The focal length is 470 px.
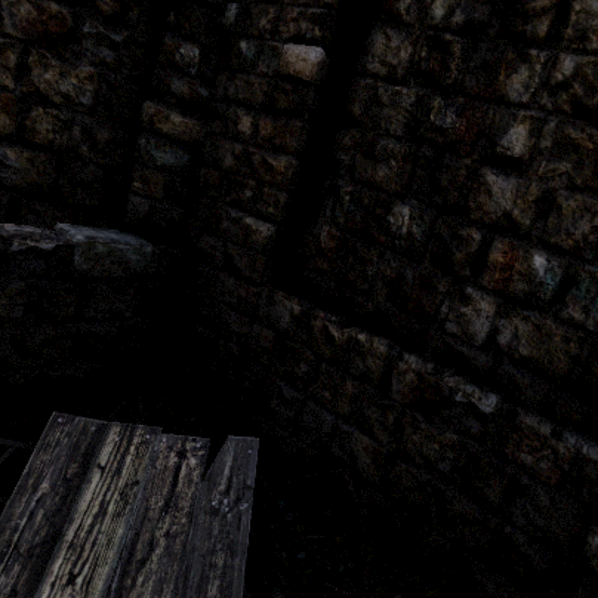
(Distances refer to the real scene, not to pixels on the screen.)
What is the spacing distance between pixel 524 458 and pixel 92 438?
3.09m

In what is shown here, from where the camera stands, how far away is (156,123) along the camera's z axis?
502 cm

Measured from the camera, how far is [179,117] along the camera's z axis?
506cm

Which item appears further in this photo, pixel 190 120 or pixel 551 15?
pixel 190 120

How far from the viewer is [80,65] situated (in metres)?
4.98

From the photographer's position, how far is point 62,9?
15.7 feet

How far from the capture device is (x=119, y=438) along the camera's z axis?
346 cm

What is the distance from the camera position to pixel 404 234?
4.12 meters

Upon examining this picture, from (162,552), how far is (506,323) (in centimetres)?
286

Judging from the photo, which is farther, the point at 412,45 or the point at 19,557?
the point at 412,45

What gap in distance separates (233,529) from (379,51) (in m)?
4.03

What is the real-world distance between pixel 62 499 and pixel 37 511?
0.14 m

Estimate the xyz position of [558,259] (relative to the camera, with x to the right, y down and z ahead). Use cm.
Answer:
(198, -30, 335)

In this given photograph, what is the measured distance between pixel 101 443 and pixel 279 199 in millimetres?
2545

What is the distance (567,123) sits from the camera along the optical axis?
3.28m

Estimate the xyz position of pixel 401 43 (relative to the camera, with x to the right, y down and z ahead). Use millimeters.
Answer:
(928, -2264, 4058)

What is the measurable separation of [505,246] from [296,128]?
87.0 inches

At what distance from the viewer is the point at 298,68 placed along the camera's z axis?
4.33 meters

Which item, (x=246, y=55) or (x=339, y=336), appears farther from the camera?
(x=246, y=55)

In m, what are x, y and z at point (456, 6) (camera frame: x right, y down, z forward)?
(1.32, -2.43, 3.75)

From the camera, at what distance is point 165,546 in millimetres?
3001

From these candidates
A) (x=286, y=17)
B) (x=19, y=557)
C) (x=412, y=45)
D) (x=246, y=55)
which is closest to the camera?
(x=19, y=557)

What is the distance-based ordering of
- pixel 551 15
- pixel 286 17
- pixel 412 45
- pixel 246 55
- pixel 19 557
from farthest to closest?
pixel 246 55
pixel 286 17
pixel 412 45
pixel 551 15
pixel 19 557
